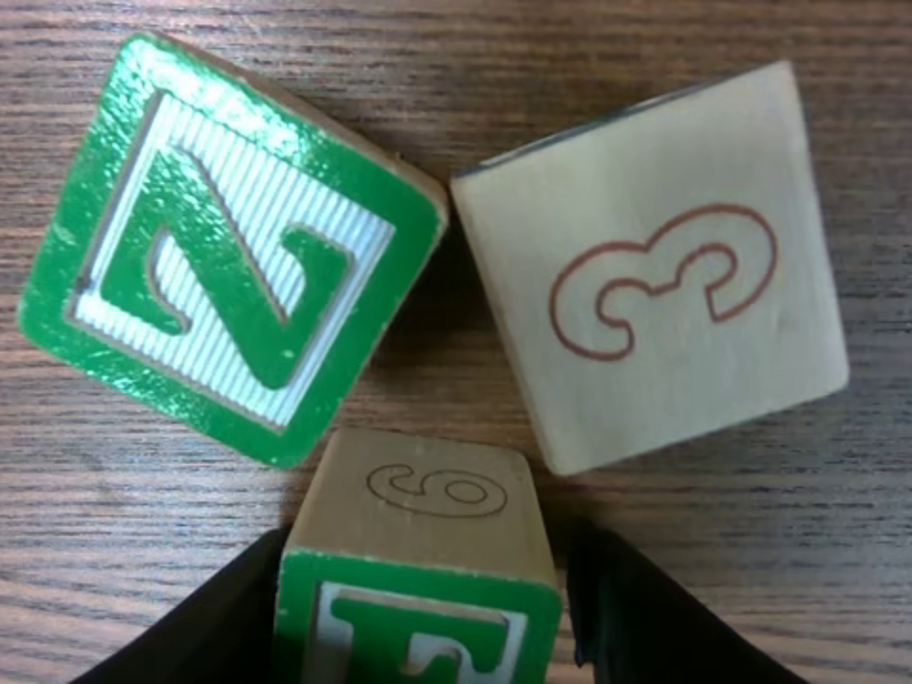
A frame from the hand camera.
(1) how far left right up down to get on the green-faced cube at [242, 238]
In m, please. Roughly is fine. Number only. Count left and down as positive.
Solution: (0.02, -0.06)
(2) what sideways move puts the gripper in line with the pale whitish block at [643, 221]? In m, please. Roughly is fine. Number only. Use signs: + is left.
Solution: -0.02
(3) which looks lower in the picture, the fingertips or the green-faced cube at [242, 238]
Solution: the fingertips
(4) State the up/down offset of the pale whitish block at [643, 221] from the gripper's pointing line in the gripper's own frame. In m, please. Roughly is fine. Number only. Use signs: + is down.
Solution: -0.06
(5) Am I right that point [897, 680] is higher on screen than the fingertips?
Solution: no
